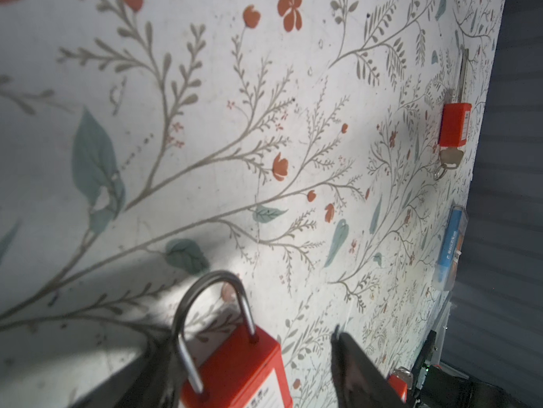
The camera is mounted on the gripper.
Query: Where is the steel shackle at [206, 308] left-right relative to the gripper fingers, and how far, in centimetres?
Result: Around 1.9 centimetres to the left.
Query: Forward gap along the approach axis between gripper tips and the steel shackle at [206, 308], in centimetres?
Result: 1.4 centimetres forward.
